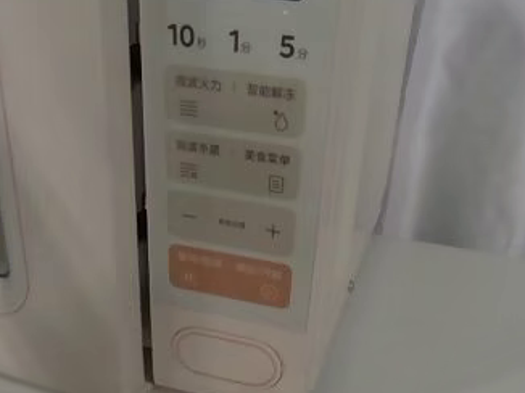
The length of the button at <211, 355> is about 2.3 inches.
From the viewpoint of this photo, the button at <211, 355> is 12.5 inches away.
